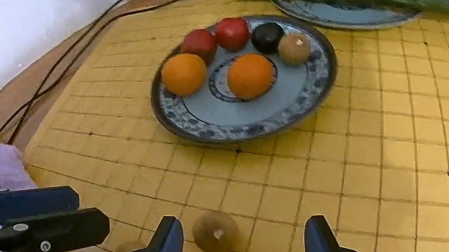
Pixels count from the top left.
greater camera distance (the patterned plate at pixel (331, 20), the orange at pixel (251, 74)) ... The patterned plate.
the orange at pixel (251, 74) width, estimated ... 3 centimetres.
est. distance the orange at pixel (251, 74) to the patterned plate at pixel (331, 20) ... 11 centimetres.
